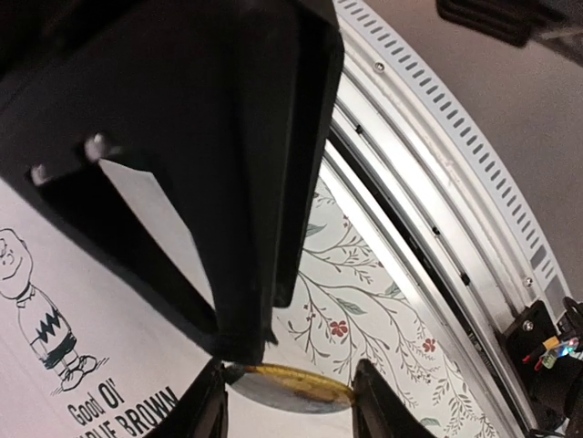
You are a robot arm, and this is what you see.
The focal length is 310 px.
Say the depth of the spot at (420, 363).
25.6 centimeters, roughly.
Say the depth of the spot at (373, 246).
26.8 centimeters, roughly.
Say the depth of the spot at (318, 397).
7.9 centimeters, roughly.
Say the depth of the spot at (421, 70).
28.4 centimeters, roughly.
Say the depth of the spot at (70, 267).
26.9 centimeters, roughly.
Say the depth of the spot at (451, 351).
25.7 centimeters, roughly.
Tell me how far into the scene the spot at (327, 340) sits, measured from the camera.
About 26.0 centimeters from the camera.
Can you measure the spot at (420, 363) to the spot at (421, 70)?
It's about 29.6 centimeters.
